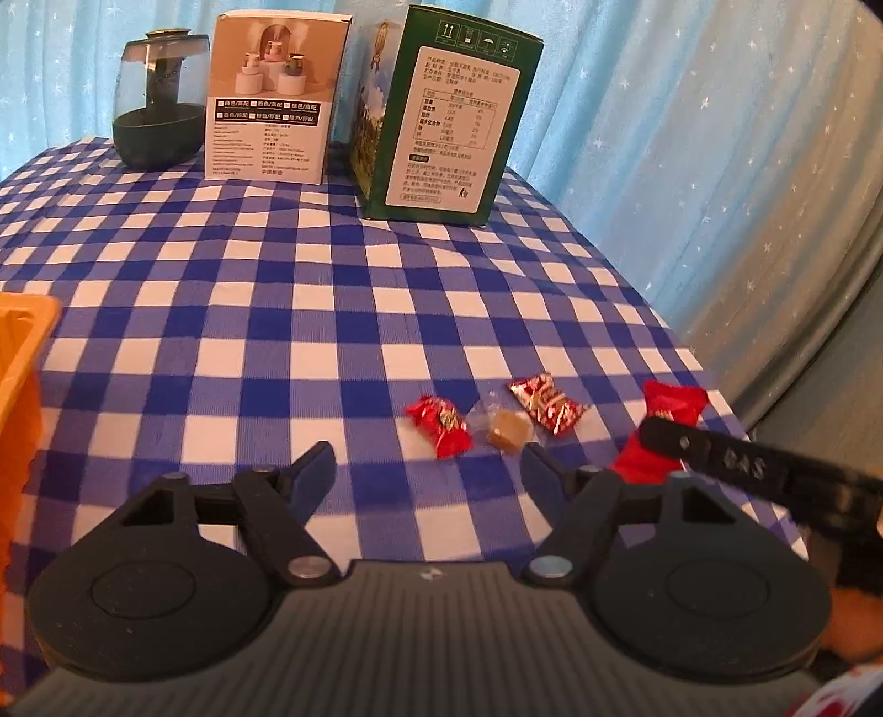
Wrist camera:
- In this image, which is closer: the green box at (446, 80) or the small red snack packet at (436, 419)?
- the small red snack packet
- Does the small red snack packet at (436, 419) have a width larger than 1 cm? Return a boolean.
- True
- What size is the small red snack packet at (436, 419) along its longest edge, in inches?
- Maybe 1.4 in.
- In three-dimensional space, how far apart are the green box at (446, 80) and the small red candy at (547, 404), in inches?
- Approximately 10.5 in.
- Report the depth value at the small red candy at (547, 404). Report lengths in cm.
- Looks like 24.2 cm.
